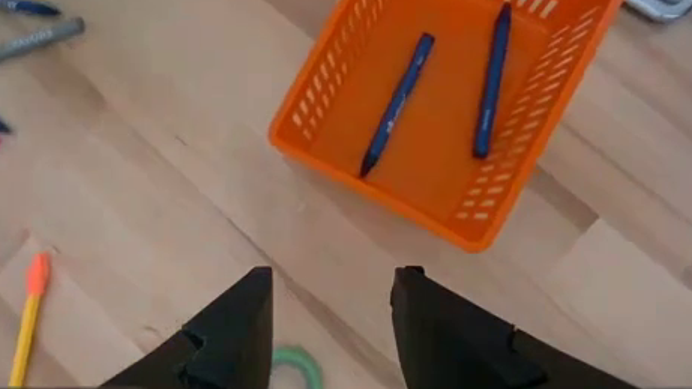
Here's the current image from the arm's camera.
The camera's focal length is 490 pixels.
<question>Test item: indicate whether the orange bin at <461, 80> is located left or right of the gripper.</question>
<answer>right</answer>
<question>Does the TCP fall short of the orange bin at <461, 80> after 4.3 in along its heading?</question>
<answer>yes</answer>
